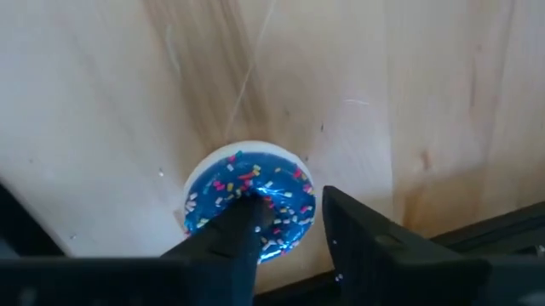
Q: From the wrist cam's point of view, where is the blue sprinkled donut seen at <281, 184> relative to the gripper's aim, horizontally and vertically in cm?
A: left 0.7 centimetres; up 0.7 centimetres
